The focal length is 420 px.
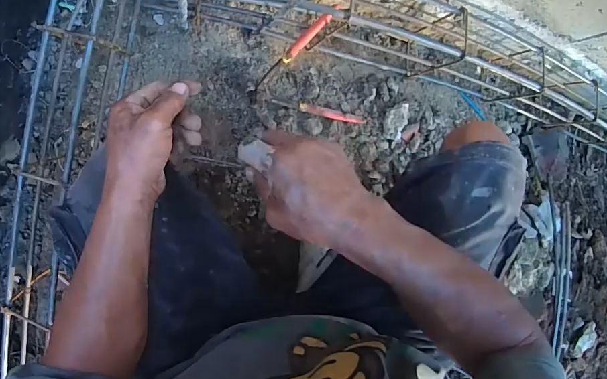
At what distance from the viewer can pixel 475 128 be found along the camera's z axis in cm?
43.7

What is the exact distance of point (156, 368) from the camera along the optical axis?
0.397 meters

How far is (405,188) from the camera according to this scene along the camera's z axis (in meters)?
0.470

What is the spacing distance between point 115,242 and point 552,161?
1.024m

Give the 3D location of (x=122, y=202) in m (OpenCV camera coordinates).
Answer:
(-0.148, 0.012, 0.319)

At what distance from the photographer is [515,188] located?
1.398ft

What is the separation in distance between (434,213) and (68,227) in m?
0.396

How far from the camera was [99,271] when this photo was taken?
1.042 feet

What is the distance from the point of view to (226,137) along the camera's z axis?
69.6cm

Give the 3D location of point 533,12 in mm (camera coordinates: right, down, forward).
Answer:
(437, -280, 606)

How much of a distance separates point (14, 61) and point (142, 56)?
432 mm

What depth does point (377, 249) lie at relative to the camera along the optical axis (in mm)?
320

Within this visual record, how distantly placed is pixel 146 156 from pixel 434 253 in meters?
0.253

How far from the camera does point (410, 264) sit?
32.0 centimetres

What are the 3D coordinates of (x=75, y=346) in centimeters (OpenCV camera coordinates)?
(-18.5, 14.4, 30.1)

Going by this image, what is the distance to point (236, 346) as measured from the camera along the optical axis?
363mm
